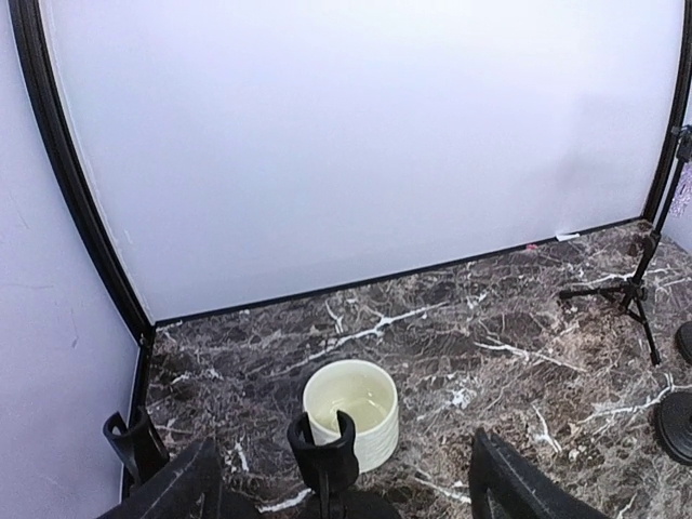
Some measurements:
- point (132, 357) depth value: 53.3cm
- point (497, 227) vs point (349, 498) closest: point (349, 498)
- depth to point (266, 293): 60.3cm
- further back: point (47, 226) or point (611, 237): point (611, 237)
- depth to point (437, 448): 36.4cm
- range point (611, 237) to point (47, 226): 99.7cm
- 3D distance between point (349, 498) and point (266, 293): 36.1cm
